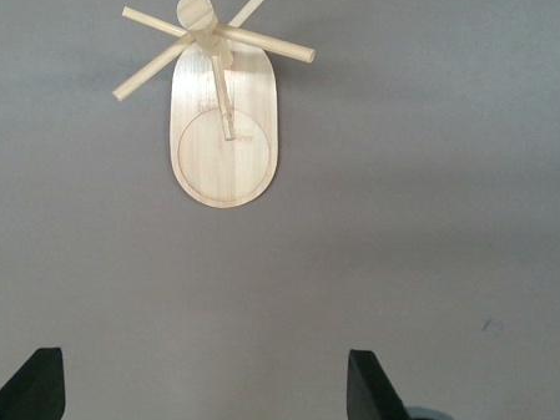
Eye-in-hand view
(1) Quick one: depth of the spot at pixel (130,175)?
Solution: The camera is 619 mm from the spot at pixel (130,175).
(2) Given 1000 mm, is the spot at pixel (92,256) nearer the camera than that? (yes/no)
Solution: Yes.
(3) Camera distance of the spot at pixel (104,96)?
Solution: 598 mm or so.
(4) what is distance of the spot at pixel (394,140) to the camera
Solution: The spot at pixel (394,140) sits about 630 mm away.
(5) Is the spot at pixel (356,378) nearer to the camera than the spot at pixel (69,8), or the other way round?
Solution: The spot at pixel (356,378) is nearer the lens.
